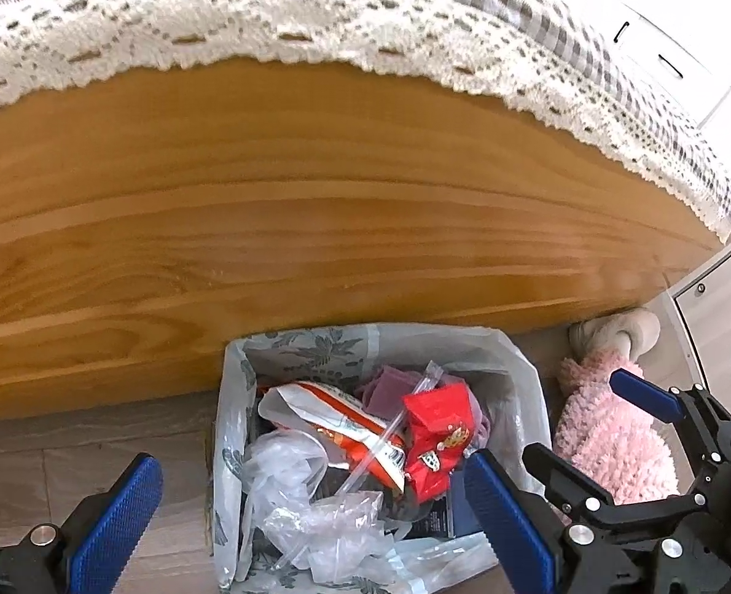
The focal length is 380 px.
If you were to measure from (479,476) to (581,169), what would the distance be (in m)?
0.193

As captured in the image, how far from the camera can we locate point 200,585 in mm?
296

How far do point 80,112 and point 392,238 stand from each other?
6.62 inches

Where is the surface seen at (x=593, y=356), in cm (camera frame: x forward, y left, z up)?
(56.2, -39.7, -8.6)

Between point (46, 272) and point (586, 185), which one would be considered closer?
point (46, 272)

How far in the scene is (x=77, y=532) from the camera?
0.053 m

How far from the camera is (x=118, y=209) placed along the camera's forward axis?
0.416 ft

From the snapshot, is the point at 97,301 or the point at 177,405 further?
the point at 177,405

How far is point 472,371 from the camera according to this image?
348mm

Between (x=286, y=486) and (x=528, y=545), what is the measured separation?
0.213 meters

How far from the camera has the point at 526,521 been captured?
0.240ft

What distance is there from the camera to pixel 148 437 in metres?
0.360

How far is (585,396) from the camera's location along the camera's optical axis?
0.483 m

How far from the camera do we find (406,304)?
0.999 feet

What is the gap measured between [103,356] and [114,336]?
0.115ft

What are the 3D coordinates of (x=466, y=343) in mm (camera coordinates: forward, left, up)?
(326, -90, -39)

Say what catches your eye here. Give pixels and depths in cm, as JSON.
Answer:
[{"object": "wooden panel", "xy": [255, 233], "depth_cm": 17.3}, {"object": "red snack wrapper", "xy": [440, 429], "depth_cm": 26.9}, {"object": "floral plastic bag", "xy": [519, 362], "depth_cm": 31.3}]
